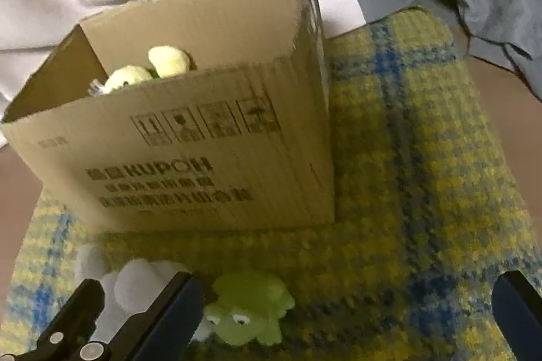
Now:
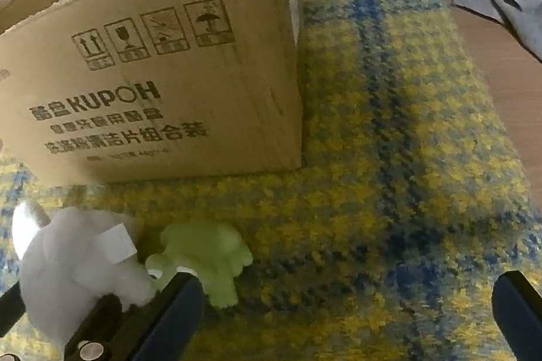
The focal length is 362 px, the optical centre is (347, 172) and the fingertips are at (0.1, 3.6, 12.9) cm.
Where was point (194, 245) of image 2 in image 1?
[245, 294]
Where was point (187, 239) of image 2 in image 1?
[239, 288]
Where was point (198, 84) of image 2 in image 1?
[248, 161]
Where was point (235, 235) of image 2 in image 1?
[280, 284]
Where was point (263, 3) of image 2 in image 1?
[304, 99]
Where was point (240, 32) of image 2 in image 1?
[285, 123]
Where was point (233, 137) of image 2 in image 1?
[277, 202]
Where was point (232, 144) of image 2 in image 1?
[276, 207]
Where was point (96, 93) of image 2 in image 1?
[152, 163]
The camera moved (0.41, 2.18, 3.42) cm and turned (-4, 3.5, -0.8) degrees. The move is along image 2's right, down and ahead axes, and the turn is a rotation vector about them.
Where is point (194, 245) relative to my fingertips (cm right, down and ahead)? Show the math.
Match in image 1: (245, 294)
Lens distortion: too large to triangulate
Depth: about 18.0 cm
Right of the camera: about -8.3 cm
Down from the camera: about 3.9 cm
Offset = (right, down, depth) - fingertips = (-8.3, 3.9, 18.0) - (0.1, 3.6, 12.9) = (-8.4, 0.3, 5.1) cm
Would closing now pinch that exact spot? no
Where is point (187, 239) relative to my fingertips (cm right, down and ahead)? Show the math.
Match in image 1: (239, 288)
Lens distortion: too large to triangulate
Depth: about 18.4 cm
Right of the camera: about -8.8 cm
Down from the camera: about 3.7 cm
Offset = (right, down, depth) - fingertips = (-8.8, 3.7, 18.4) - (0.1, 3.6, 12.9) = (-8.9, 0.1, 5.5) cm
Would closing now pinch that exact spot? no
